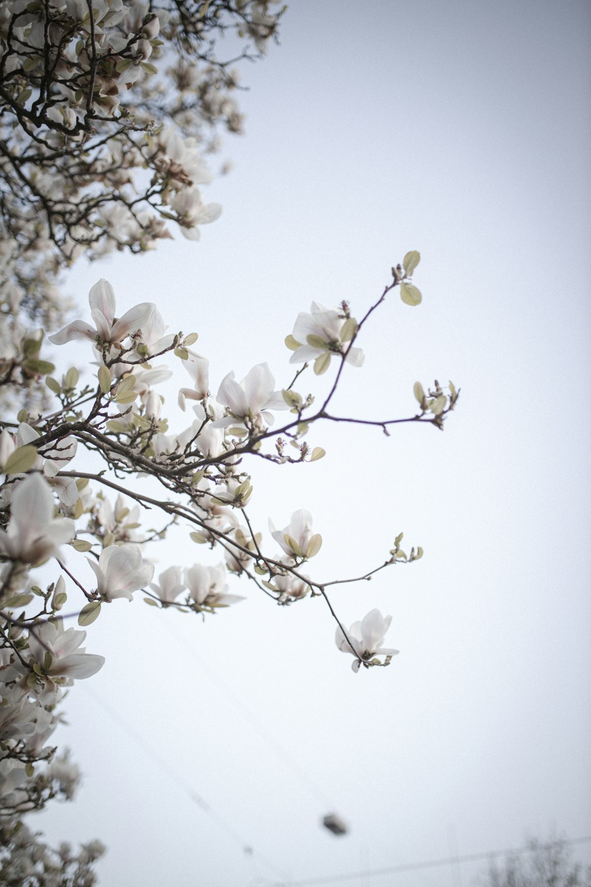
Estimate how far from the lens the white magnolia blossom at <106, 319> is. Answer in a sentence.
The white magnolia blossom at <106, 319> sits 30 in from the camera.
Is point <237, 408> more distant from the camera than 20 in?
yes
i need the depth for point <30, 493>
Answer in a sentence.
The distance from the camera to point <30, 493> is 19 in.
